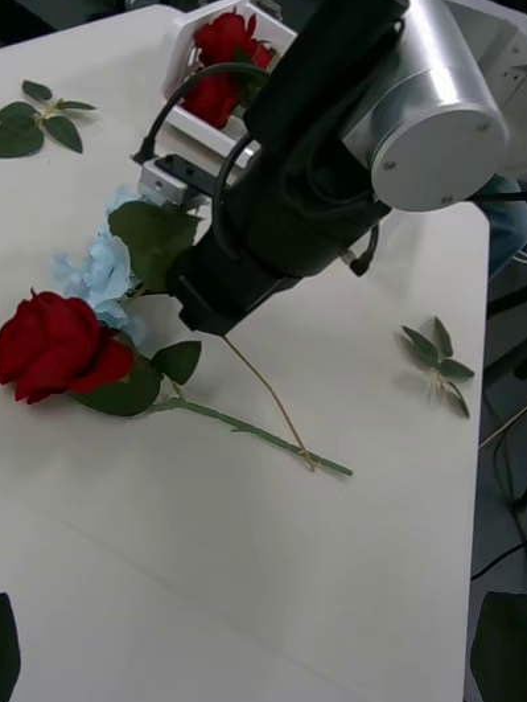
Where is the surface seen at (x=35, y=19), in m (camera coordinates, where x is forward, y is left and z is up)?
(1.873, 0.845, 1.229)

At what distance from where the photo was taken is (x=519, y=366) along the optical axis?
4.023 ft

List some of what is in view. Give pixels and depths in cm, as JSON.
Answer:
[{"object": "blue flower", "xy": [101, 266], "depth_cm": 39.3}, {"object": "red flower", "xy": [53, 345], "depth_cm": 34.2}]

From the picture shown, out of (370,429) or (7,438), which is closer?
(7,438)

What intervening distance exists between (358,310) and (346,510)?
10.39 inches

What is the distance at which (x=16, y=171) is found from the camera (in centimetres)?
51.7

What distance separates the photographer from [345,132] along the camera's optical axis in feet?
0.87

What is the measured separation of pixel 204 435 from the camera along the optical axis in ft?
1.40

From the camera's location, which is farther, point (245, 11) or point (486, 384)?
point (486, 384)

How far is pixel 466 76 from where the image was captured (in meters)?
0.24

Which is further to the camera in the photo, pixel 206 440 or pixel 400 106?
pixel 206 440

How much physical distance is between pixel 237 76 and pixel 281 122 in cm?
45.8

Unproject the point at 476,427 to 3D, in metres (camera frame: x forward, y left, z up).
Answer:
(0.590, -0.240, -0.087)

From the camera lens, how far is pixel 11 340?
0.35 meters

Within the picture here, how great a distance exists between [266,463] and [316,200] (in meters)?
0.23

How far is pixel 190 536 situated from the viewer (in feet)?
1.22

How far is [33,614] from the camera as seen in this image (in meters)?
0.30
